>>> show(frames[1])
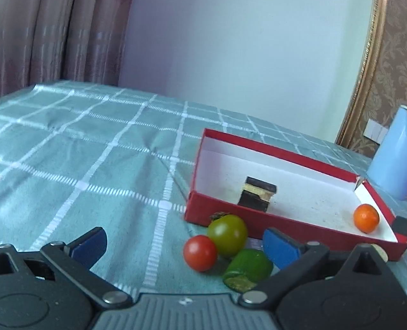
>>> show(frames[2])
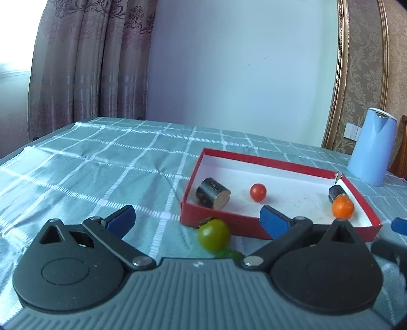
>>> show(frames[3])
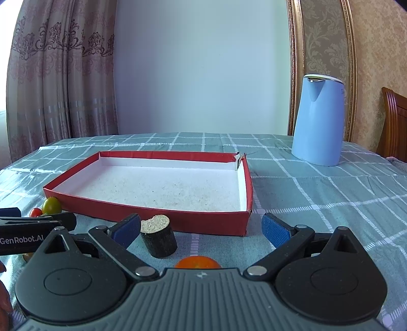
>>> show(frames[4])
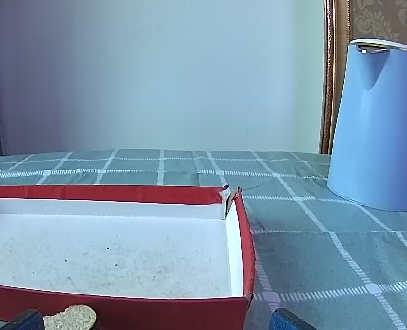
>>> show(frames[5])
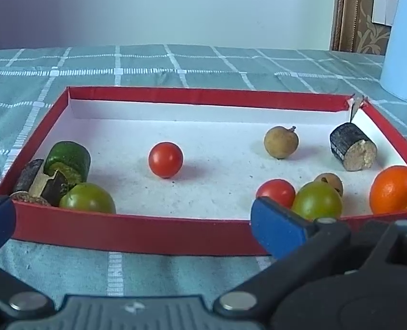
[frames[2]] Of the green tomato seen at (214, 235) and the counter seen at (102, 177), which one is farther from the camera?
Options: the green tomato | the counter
the counter
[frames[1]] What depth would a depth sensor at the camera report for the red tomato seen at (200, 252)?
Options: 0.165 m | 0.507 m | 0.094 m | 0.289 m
0.165 m
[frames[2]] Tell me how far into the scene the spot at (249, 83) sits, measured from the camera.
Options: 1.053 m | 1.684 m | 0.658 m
1.053 m
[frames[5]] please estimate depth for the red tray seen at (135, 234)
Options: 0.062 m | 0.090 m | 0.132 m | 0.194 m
0.194 m
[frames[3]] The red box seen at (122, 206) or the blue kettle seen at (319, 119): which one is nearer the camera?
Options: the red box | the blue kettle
the red box
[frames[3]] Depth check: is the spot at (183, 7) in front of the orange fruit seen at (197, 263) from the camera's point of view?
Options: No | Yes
No
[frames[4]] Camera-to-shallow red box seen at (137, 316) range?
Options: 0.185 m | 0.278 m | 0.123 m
0.185 m
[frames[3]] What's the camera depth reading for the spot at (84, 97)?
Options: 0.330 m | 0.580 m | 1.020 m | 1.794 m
1.020 m
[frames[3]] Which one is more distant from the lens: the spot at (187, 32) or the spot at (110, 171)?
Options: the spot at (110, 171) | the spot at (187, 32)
the spot at (187, 32)
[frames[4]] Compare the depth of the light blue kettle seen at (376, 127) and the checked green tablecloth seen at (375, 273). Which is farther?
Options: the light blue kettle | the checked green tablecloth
the light blue kettle
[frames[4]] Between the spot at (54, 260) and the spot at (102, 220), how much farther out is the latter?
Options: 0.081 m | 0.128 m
0.081 m
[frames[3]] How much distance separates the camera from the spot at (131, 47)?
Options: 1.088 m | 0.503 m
1.088 m
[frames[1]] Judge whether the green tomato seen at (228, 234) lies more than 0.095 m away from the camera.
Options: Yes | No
Yes
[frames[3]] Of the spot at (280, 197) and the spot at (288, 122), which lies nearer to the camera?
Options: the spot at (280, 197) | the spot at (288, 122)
the spot at (280, 197)
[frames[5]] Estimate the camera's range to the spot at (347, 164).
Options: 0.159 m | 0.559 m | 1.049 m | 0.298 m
0.298 m
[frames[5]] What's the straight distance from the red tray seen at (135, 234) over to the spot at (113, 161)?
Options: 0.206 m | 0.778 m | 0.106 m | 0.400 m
0.106 m
